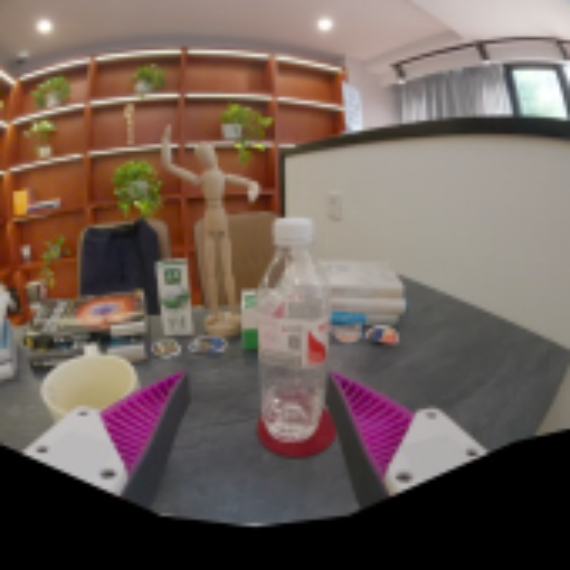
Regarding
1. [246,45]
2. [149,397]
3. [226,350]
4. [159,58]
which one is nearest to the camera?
[149,397]

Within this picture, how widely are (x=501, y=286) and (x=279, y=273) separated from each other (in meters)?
0.549

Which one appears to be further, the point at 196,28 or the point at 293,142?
the point at 293,142

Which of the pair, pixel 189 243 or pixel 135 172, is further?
pixel 189 243

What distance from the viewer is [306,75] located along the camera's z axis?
2.330 meters

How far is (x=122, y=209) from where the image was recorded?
6.519 ft

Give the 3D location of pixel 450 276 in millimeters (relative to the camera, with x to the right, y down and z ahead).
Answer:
(414, -12, 644)

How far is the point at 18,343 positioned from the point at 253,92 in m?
2.440

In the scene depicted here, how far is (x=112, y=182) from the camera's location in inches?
79.12

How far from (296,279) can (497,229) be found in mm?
537

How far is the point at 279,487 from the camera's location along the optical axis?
0.732ft

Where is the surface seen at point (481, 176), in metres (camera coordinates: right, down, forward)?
(0.445, -0.226, 0.506)

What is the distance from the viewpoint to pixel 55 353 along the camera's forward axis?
34.0cm

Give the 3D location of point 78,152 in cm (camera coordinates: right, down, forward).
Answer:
(-165.2, -105.0, 175.0)

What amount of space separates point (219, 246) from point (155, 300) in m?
0.580

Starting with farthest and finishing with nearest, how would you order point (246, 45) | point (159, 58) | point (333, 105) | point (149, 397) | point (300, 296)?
point (333, 105)
point (246, 45)
point (159, 58)
point (300, 296)
point (149, 397)

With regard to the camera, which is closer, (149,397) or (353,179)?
(149,397)

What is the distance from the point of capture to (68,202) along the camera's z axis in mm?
1896

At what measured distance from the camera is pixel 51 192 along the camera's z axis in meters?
1.799

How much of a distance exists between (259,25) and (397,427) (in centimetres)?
264.6

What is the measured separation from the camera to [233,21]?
156.0 cm

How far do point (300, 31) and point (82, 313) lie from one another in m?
2.631

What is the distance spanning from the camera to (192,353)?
44.2cm
